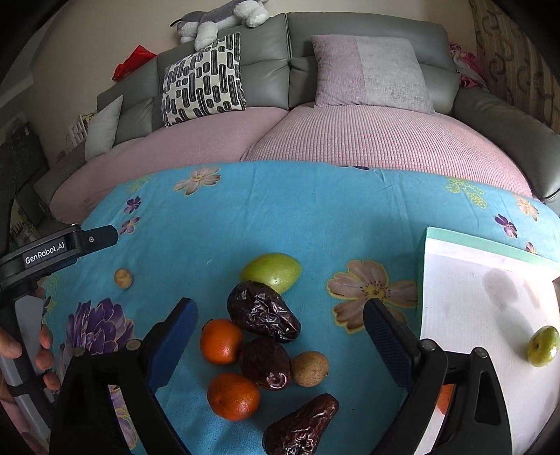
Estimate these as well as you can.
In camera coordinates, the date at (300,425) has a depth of 8.9 cm.
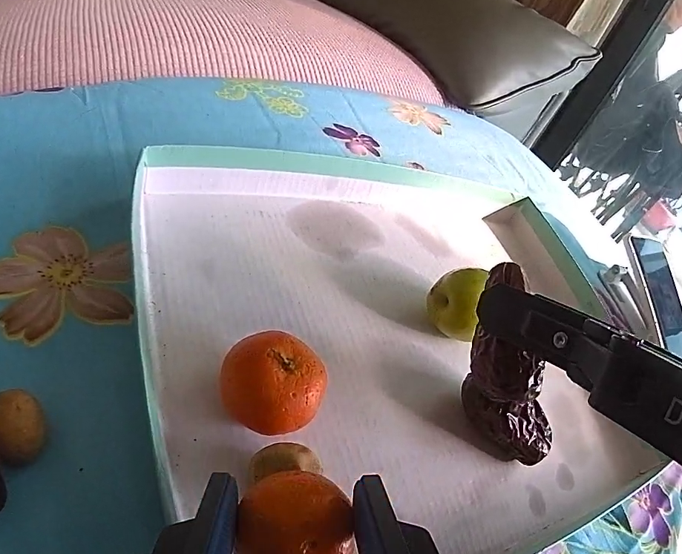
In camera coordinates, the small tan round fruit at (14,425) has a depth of 11.6 cm.
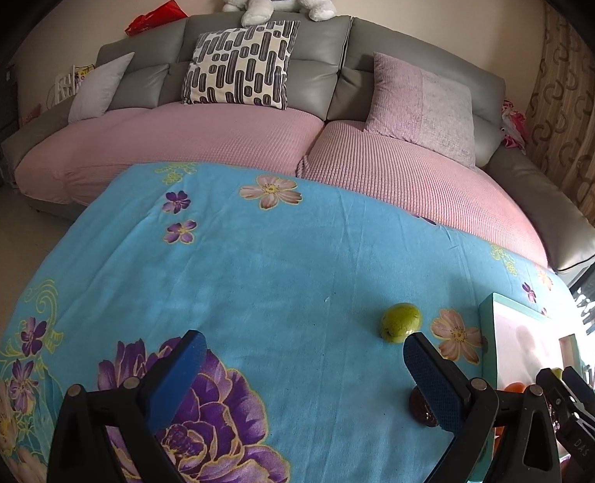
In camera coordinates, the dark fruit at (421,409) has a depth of 14.2 cm.
